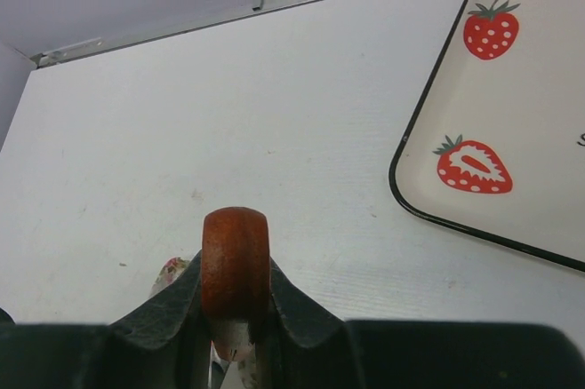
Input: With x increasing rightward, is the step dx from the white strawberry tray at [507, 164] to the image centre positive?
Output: no
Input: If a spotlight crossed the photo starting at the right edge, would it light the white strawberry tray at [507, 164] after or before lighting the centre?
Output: before
